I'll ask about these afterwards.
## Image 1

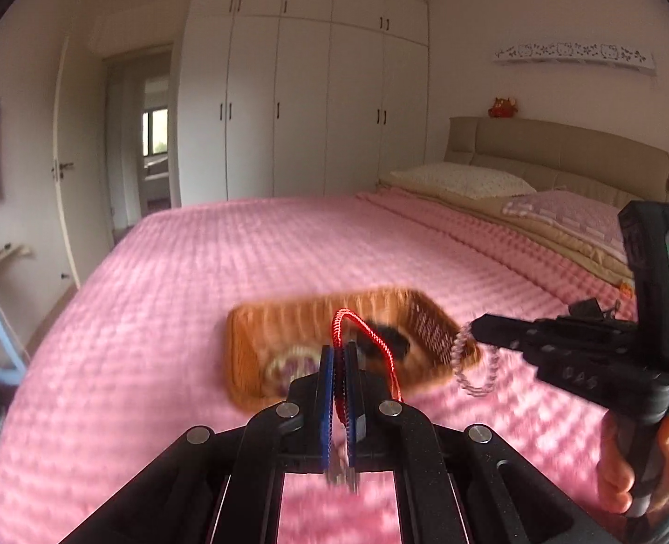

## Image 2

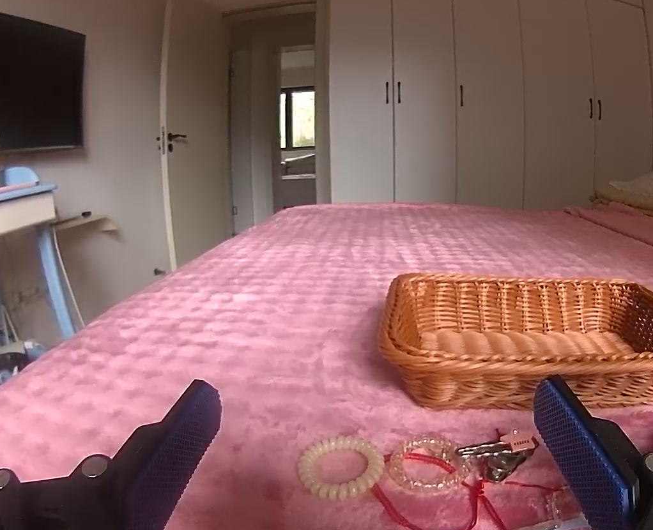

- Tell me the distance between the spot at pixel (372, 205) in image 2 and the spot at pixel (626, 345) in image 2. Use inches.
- Estimated: 45.7 inches.
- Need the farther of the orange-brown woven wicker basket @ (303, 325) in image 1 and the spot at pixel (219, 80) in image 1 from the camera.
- The spot at pixel (219, 80) in image 1, by depth.
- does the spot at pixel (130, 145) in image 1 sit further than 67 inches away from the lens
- yes
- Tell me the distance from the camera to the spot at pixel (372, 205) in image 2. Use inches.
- Its depth is about 56.4 inches.
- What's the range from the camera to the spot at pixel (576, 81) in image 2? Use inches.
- Roughly 70.9 inches from the viewpoint.
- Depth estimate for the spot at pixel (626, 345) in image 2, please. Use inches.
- Its depth is about 12.6 inches.
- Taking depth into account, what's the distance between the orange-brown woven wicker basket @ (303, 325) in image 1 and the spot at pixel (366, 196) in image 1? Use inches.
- 46.2 inches or so.
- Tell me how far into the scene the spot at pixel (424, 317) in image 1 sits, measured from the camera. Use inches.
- 16.0 inches, roughly.
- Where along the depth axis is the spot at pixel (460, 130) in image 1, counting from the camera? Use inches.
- The camera is 66.7 inches from the spot at pixel (460, 130) in image 1.
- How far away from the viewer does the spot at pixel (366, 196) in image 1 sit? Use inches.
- Maybe 57.5 inches.
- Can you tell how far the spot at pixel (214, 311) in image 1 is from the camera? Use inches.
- Roughly 18.2 inches from the viewpoint.
